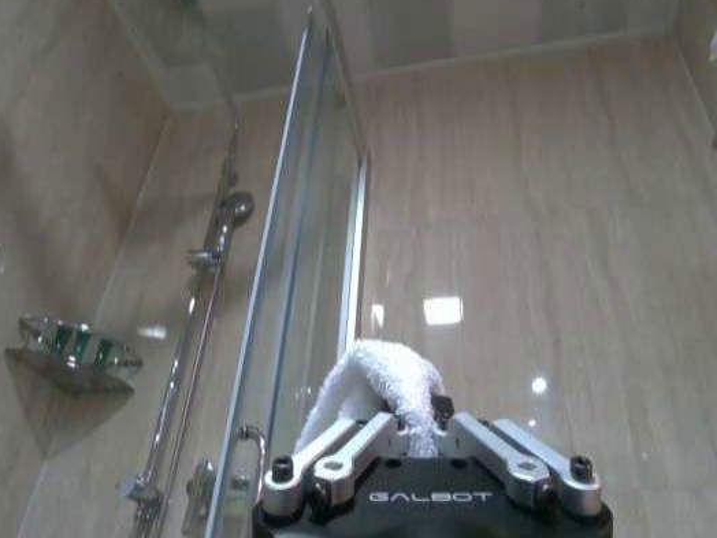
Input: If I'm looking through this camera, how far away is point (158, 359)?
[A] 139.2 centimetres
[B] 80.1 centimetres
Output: A
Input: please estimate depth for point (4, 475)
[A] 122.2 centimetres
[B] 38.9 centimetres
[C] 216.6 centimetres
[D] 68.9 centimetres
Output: A
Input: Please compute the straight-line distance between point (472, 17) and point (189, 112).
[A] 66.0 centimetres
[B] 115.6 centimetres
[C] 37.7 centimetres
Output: B
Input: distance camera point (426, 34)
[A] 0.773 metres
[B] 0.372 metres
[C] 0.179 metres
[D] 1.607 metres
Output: D
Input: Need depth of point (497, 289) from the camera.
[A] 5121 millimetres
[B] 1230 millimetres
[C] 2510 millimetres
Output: B
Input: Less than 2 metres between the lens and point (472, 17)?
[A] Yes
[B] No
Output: A
